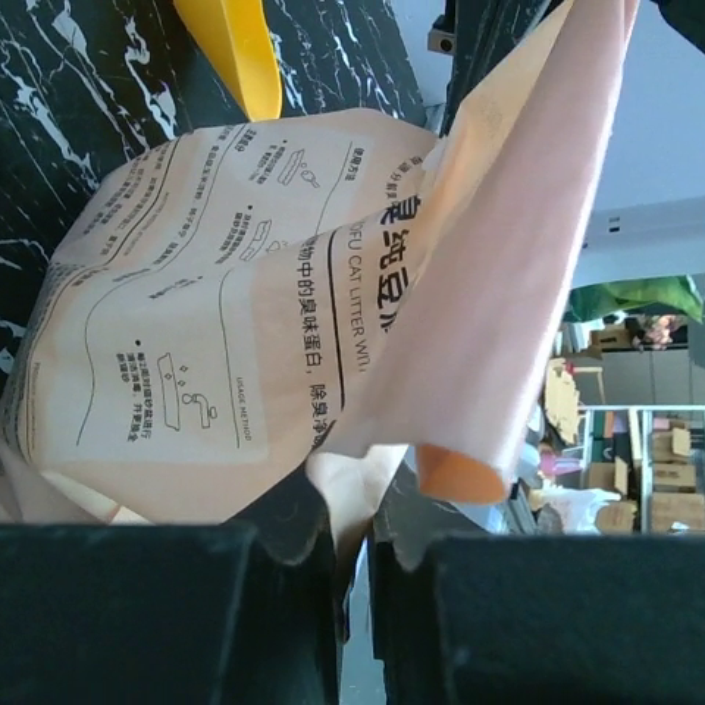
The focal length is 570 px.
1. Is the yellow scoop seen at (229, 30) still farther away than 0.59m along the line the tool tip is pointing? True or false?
False
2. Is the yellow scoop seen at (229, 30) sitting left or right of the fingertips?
Left
